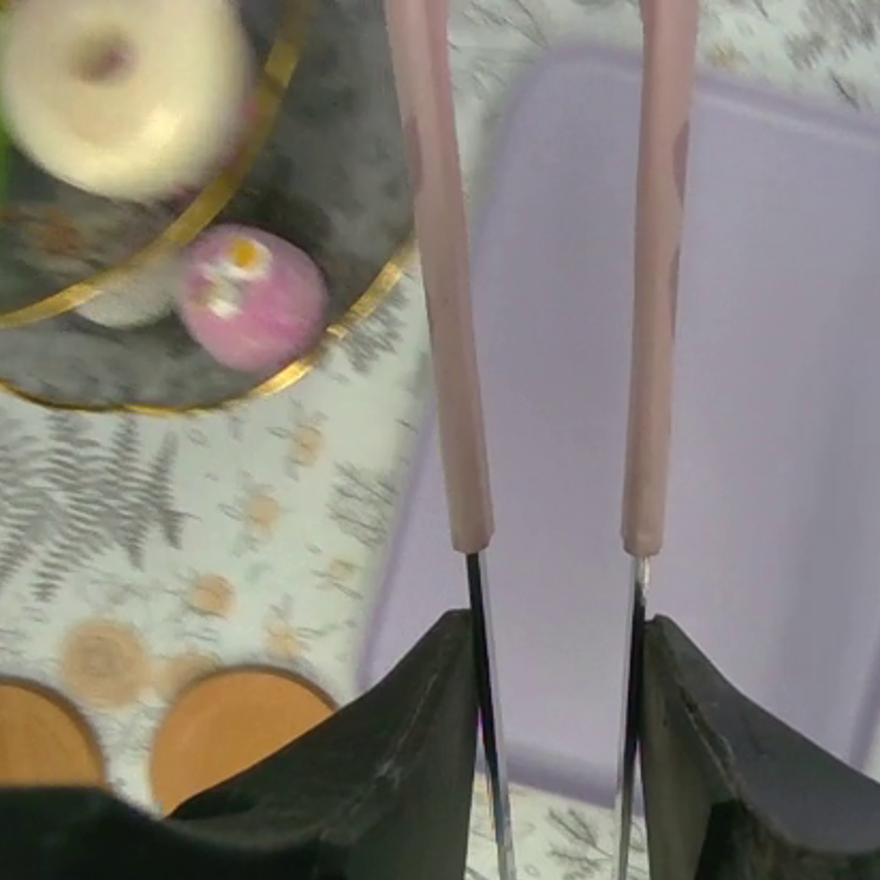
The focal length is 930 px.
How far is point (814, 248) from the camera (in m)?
0.387
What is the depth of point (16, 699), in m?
0.394
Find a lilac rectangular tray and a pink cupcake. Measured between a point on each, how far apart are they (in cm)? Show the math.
Lilac rectangular tray: at (853, 214), depth ≈ 38.6 cm
Pink cupcake: at (257, 293), depth ≈ 34.9 cm
Difference across the image ≈ 24.1 cm
Depth difference = 38.6 - 34.9 = 3.7 cm
Distance = √(difference across the image² + depth difference²) = √(24.1² + 3.7²) = 24.4 cm
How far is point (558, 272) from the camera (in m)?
0.389
